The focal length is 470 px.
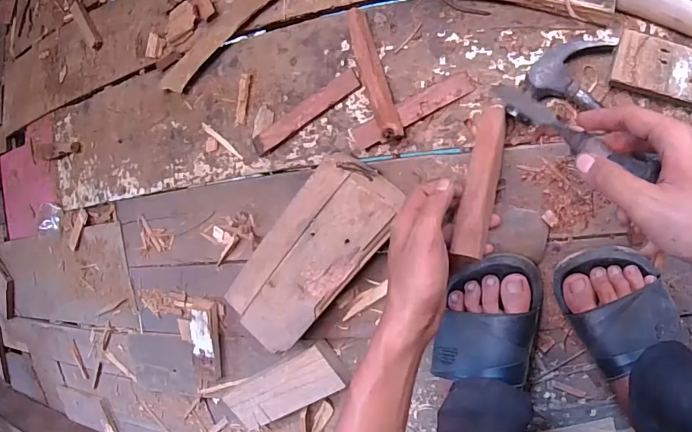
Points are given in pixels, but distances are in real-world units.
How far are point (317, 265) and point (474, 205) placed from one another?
0.186 m

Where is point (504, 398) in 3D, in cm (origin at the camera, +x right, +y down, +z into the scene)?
(12.0, 15.0, 34.2)

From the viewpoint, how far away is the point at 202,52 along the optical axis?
0.569 meters

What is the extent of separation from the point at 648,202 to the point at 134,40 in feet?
2.317

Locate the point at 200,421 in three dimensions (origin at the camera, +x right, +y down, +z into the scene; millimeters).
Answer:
(-271, 334, 716)

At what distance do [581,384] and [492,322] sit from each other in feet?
0.513

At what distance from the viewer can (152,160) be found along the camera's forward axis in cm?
65.0

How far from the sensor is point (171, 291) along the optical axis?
0.676m

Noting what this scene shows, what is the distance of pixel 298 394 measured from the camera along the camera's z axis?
0.590 metres

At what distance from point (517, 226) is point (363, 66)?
0.236 metres

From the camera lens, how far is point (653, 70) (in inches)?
14.03

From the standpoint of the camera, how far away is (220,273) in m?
0.631

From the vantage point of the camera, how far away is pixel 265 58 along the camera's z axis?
0.554m

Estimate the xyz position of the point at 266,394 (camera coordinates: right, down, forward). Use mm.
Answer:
(-122, 238, 608)

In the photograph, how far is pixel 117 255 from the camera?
2.341 ft

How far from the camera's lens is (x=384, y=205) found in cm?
47.7
